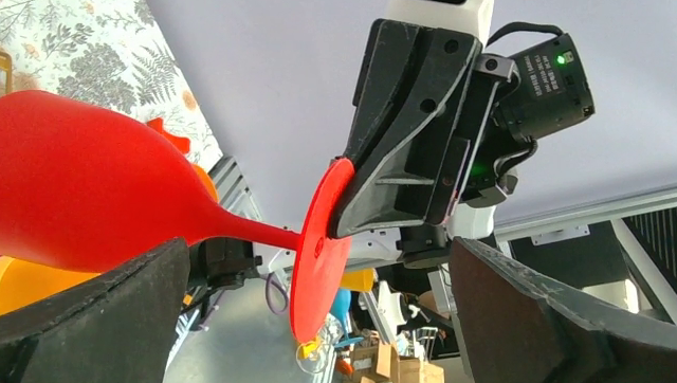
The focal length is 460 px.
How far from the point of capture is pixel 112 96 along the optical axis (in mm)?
636

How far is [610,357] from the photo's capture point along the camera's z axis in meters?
0.066

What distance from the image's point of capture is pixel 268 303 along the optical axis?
0.899 metres

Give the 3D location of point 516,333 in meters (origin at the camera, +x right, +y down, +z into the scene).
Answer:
(0.038, 0.030, 0.098)

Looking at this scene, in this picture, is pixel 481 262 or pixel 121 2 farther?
pixel 121 2

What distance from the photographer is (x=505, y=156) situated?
347 mm

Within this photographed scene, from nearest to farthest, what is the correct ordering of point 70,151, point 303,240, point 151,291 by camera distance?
1. point 151,291
2. point 303,240
3. point 70,151

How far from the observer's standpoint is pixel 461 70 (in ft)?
0.739

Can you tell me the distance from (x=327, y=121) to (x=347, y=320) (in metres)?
0.550

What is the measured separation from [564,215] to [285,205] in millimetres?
547

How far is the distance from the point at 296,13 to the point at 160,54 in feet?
0.802

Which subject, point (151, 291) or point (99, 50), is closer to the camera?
point (151, 291)

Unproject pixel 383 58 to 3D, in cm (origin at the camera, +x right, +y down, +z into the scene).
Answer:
(2.3, -6.9, 23.7)

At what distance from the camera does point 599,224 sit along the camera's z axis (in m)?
0.963

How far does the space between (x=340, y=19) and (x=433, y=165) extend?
59.4 centimetres

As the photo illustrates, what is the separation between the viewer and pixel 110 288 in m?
0.096

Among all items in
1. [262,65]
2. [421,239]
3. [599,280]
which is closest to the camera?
[421,239]

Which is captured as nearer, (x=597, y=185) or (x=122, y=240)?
(x=122, y=240)

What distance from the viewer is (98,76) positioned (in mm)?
619

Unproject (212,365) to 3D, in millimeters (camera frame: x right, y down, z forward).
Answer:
(-195, 268, 693)

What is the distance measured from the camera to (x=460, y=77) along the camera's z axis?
0.227 meters

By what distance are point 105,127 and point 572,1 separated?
2.416 feet

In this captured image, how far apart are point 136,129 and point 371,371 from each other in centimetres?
335.2
